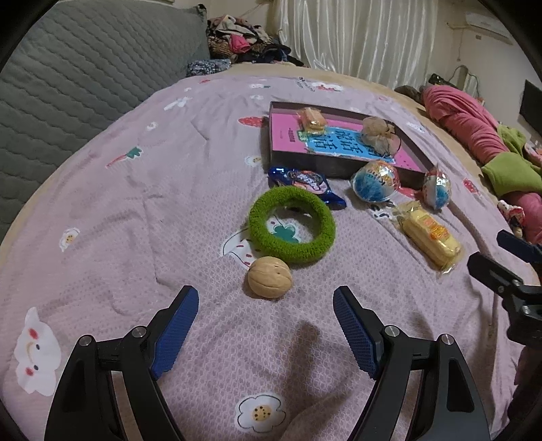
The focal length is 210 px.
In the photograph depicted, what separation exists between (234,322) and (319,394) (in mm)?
79

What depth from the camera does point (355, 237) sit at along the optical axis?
0.652ft

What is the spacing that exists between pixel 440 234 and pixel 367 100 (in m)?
0.64

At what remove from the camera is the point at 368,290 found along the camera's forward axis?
158 mm

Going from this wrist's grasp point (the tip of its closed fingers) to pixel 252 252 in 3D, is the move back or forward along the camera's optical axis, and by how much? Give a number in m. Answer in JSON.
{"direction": "forward", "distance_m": 0.047}

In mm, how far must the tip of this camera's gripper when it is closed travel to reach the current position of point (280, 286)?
19

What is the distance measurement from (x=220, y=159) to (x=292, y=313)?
0.22m

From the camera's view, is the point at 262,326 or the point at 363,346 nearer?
the point at 363,346

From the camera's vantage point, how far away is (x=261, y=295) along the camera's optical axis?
15.1cm

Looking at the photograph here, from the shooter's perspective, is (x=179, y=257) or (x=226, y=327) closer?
(x=226, y=327)

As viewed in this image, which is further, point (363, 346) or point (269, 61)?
point (269, 61)

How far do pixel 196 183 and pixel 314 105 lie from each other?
0.33 meters

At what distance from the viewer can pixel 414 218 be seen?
0.19 m

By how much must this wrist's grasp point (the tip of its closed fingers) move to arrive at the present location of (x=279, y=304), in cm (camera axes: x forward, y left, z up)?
(1.9, -0.9, -1.9)

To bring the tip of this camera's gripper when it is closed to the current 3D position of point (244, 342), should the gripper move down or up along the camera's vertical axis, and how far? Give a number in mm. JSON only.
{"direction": "down", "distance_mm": 40}

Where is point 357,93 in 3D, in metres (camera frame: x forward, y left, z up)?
(0.639, -0.354, 0.551)

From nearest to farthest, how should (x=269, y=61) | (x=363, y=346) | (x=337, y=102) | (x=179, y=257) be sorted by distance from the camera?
(x=363, y=346), (x=179, y=257), (x=337, y=102), (x=269, y=61)

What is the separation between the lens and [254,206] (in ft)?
0.60

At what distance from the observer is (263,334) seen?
5.23 inches

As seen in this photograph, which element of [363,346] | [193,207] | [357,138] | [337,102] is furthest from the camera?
[337,102]

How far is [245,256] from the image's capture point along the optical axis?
0.573 ft

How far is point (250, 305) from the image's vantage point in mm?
147

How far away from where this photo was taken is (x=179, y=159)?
26.7 cm

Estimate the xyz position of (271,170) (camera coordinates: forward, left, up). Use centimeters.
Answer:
(24.4, -0.4, 7.4)

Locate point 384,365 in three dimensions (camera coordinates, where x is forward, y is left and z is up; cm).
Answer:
(5.5, -4.2, -4.7)

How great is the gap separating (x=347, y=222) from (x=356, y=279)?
0.07 metres

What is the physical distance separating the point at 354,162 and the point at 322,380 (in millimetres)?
254
